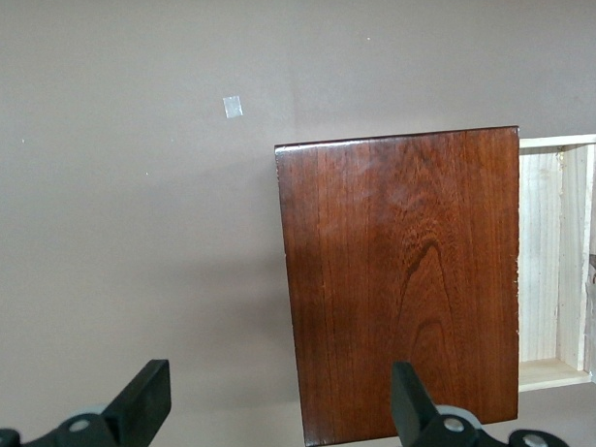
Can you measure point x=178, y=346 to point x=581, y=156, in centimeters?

~63.8 centimeters

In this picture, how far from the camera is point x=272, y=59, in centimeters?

~55.9 centimeters

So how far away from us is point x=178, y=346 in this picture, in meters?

~0.614 meters

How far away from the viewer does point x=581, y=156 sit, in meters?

~0.459 meters

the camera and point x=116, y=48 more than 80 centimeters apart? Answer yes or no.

No

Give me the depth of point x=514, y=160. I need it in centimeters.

~39.0 centimeters

